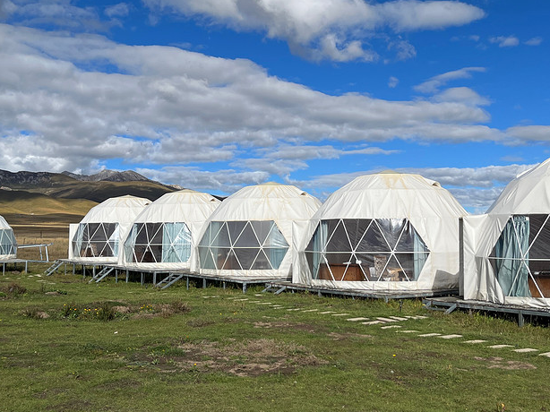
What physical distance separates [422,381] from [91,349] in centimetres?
675

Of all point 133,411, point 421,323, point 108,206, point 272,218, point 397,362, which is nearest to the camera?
point 133,411

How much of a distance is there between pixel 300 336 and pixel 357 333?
4.70 ft

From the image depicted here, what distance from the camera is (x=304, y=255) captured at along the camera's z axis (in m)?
23.8

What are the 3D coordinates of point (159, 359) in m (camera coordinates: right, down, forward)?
(-2.11, 2.82, 11.91)

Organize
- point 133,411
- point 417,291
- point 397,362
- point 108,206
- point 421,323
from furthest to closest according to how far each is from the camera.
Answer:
point 108,206 > point 417,291 > point 421,323 > point 397,362 > point 133,411

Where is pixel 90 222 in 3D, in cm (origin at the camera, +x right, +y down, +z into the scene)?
(-1155, 99, 3968)

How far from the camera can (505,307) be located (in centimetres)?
1619

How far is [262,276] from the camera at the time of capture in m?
26.5

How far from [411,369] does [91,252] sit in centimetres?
3178

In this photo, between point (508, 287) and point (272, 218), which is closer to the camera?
point (508, 287)

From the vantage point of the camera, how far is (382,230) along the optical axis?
21471mm

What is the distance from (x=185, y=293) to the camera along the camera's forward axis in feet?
82.4

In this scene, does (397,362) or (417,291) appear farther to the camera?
(417,291)

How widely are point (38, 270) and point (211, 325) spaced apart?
26.6m

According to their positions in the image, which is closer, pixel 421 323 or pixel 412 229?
pixel 421 323

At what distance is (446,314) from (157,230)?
754 inches

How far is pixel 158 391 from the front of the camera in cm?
955

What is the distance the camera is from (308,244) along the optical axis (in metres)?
23.6

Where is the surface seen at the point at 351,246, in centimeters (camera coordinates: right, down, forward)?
(271, 142, 2193)

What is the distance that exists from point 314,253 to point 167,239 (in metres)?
11.5

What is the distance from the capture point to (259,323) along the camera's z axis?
16.3 meters

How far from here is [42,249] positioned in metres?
53.9
